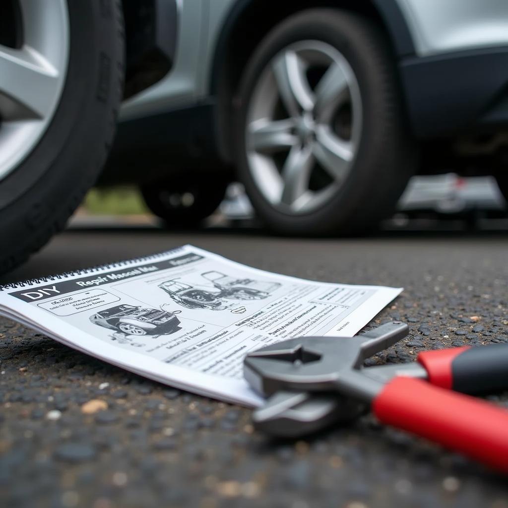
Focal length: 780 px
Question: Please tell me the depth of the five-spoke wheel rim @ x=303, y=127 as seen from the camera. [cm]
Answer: 232.9

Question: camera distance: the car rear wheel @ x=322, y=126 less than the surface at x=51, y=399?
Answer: no

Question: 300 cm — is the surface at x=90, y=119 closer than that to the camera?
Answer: yes

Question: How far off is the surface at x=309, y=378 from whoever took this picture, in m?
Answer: 1.031

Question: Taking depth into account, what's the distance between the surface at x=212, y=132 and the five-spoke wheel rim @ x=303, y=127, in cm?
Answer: 35.3

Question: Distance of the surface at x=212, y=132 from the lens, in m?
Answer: 2.536

